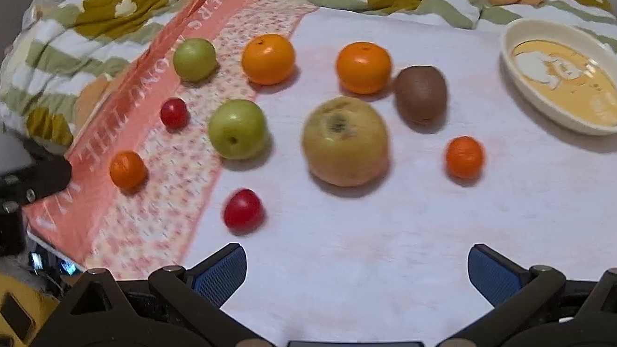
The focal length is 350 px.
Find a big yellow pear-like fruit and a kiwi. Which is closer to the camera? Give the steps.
Big yellow pear-like fruit: pixel (345, 137), depth ≈ 25.3 cm
Kiwi: pixel (420, 91), depth ≈ 30.9 cm
Compare the depths: 25.3 < 30.9
Closer to the camera: big yellow pear-like fruit
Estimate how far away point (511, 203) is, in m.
0.280
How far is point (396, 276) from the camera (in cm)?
24.8
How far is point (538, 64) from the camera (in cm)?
37.9
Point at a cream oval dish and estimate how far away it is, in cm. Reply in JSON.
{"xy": [563, 70], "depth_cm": 37.5}
